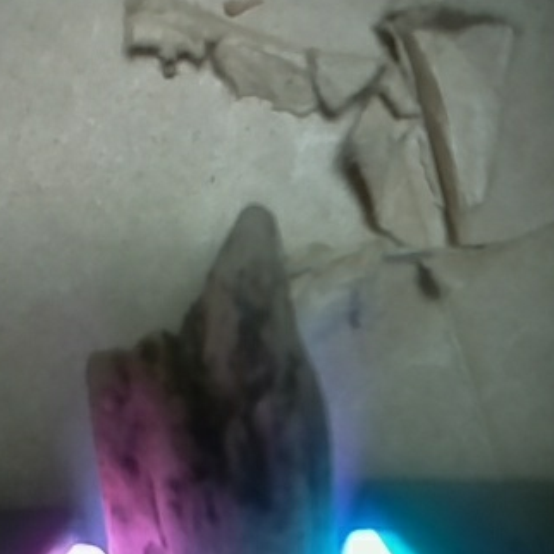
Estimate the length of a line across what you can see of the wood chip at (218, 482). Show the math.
Actual span ≈ 2.5 cm
Opposite edges: (101, 492), (331, 473)
Apparent span = √((331 − 101)² + (492 − 473)²) = 231 px
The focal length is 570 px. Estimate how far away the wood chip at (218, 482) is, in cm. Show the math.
Depth = focal length × actual span ÷ apparent span = 570 × 2.5 ÷ 231 = 6.2 cm
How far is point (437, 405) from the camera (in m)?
0.062
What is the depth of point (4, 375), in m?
0.061
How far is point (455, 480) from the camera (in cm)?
6.3
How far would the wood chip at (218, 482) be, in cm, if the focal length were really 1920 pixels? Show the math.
Depth = focal length × actual span ÷ apparent span = 1920 × 2.5 ÷ 231 = 20.8 cm
